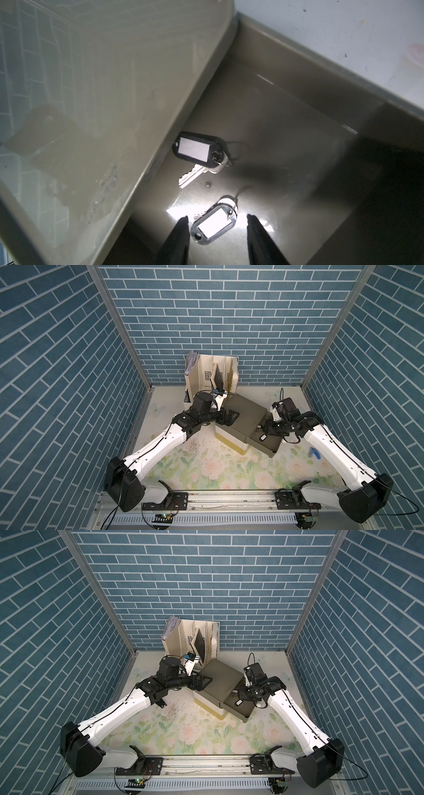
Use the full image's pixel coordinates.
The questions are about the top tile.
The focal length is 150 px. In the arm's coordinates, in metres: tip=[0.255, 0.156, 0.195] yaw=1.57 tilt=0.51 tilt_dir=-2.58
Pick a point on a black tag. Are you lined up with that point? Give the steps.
Black tag: pixel (198, 151)
Going straight down, the gripper lands at: (228, 196)
Offset right in the picture: about -0.024 m
Offset up in the picture: about 0.038 m
Picture right, in the arm's axes = (cos(yaw), sin(yaw)) = (cos(1.57), sin(1.57)) = (0.001, 1.000)
Picture up, in the arm's axes = (-sin(yaw), cos(yaw)) = (-1.000, 0.001)
Move = offset right * picture right + offset up * picture up = -0.024 * (0.001, 1.000) + 0.038 * (-1.000, 0.001) = (-0.038, -0.024) m
Target = tip + move = (0.255, 0.156) + (-0.038, -0.024) = (0.217, 0.132) m
Distance to move = sqrt((-0.038)^2 + (-0.024)^2) = 0.045 m
Lined up (within 0.02 m)? 0.045 >= 0.02, so no
